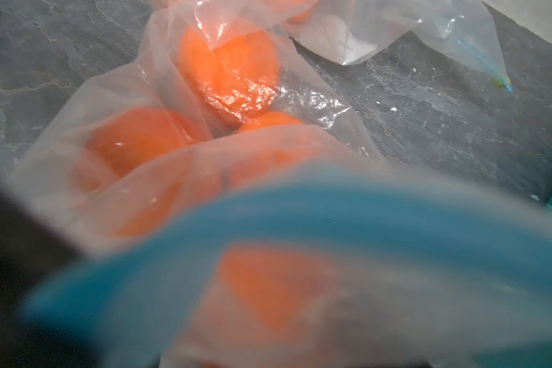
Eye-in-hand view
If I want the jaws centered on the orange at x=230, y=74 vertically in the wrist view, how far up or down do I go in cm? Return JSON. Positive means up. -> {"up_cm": 6.1}
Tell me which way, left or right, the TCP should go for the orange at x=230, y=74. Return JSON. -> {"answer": "left"}
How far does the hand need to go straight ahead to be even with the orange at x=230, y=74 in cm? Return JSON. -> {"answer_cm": 10.4}
